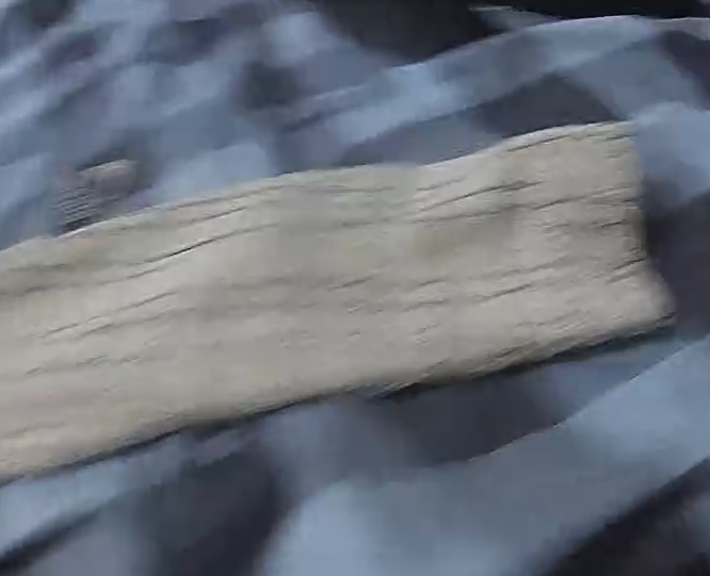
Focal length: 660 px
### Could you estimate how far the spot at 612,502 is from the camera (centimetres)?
Roughly 21.6 centimetres.

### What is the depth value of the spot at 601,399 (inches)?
Roughly 9.7 inches from the viewpoint.

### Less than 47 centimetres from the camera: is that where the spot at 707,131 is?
yes

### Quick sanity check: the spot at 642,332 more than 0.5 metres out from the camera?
no

